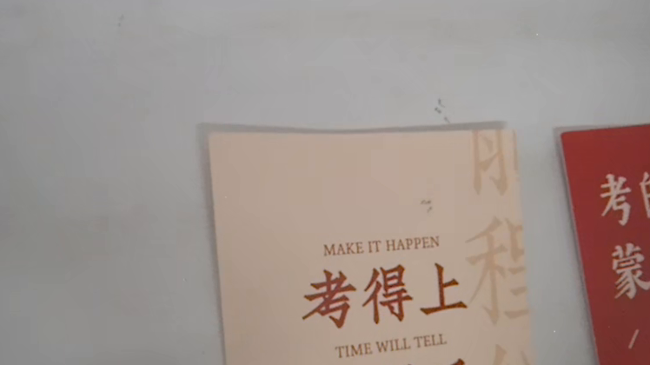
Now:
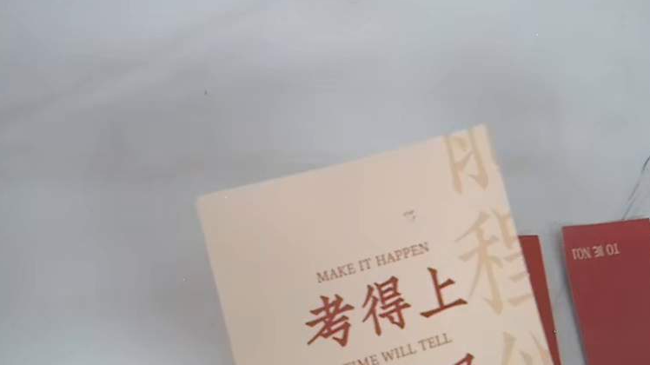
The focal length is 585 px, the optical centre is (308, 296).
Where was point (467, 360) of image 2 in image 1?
moved
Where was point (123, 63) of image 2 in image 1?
out of view
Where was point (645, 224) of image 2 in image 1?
out of view
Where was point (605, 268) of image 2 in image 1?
out of view
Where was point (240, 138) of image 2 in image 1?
out of view
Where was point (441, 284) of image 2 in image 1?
moved
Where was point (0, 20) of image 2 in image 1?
out of view
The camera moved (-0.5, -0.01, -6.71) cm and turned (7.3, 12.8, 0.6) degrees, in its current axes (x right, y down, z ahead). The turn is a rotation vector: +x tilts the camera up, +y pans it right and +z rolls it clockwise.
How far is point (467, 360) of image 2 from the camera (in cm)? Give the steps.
Match in image 1: it moved, so can't triangulate
Depth by eye ≈ 17.1 cm
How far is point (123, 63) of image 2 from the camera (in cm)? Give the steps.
Match in image 1: out of view, so can't triangulate
Depth by eye ≈ 22.3 cm
